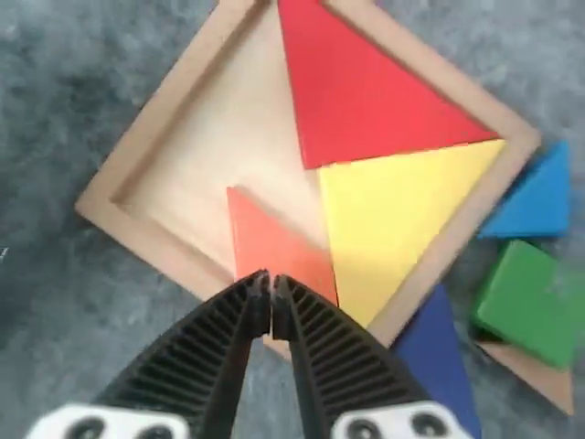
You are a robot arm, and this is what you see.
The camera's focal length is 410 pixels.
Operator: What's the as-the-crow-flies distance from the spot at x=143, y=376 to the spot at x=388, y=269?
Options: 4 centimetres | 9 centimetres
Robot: 9 centimetres
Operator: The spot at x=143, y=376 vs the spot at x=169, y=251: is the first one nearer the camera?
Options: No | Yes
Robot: Yes
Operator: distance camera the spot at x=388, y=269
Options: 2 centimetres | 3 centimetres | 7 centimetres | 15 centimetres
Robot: 15 centimetres
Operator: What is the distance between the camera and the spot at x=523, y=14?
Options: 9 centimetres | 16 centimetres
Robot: 16 centimetres
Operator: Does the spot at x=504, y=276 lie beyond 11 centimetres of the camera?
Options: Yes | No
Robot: Yes
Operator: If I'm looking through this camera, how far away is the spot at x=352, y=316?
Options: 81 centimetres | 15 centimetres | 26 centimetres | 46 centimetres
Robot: 15 centimetres
